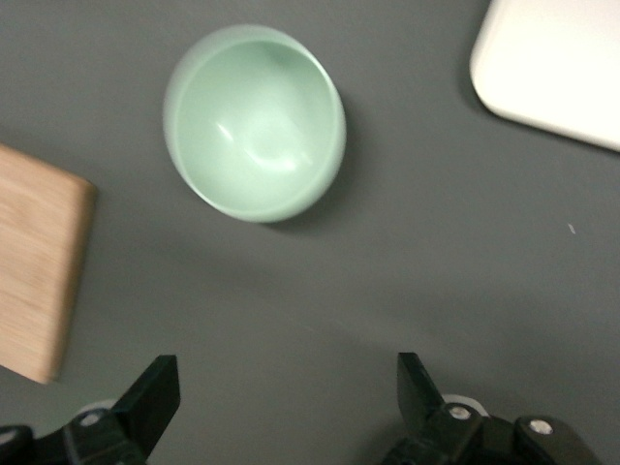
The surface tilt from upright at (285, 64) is 29 degrees.
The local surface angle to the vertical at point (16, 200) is 89 degrees.
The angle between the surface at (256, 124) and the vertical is 84 degrees.
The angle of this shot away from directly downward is 15 degrees.
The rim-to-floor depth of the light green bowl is 5.3 cm.
